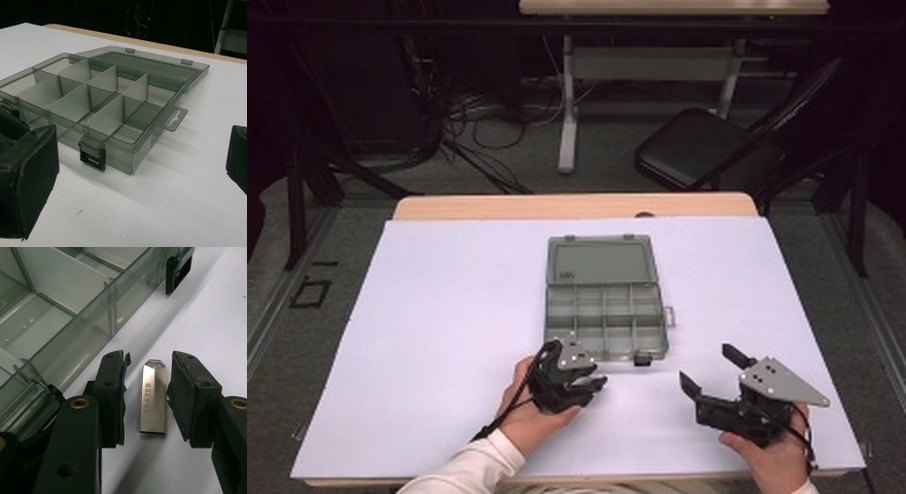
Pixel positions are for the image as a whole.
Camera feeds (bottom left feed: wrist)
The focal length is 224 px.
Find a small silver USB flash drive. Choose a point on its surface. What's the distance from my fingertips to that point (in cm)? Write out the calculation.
Where the fingertips would meet: at (153, 374), depth ≈ 11.2 cm
Small silver USB flash drive: at (152, 398), depth ≈ 10.9 cm
Forward = object depth − fingertip depth = 10.9 − 11.2 = -0.3 cm
Right of the fingertips ≈ -0.1 cm
Down from the fingertips ≈ 1.2 cm
Distance = √(forward² + right² + down²) = √((-0.3)² + (-0.1)² + 1.2²) = 1.2 cm
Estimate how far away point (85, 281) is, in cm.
10.2
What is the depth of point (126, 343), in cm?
12.8
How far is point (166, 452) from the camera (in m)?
0.102
